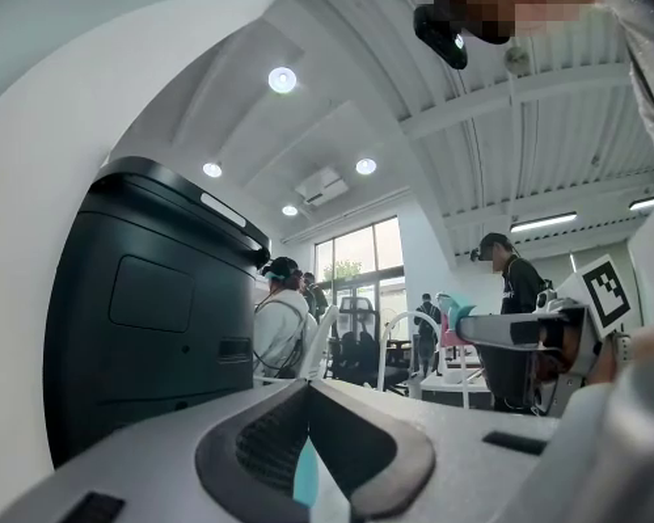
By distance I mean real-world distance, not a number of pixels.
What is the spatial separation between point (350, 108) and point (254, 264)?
422.4 cm

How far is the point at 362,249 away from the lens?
229.57 inches

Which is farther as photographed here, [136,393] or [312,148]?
[312,148]

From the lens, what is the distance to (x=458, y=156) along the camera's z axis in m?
1.960

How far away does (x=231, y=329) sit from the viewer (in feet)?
1.412

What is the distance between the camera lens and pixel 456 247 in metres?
3.802

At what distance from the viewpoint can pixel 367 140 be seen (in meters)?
4.077

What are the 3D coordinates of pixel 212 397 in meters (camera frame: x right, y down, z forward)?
(-0.248, 0.300, 0.330)

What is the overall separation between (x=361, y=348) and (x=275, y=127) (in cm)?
455.0

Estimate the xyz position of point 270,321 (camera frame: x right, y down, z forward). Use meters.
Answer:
(-0.246, 0.264, 0.816)

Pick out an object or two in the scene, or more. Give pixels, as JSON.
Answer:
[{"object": "teal bottle", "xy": [304, 473]}]

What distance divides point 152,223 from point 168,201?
63 millimetres

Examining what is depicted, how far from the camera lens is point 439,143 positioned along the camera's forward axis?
6.070 ft

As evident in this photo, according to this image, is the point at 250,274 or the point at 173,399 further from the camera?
the point at 250,274

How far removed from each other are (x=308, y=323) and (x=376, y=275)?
4604mm

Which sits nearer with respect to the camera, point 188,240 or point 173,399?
point 173,399

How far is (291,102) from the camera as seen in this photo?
3.410m

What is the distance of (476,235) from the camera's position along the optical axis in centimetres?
331.9
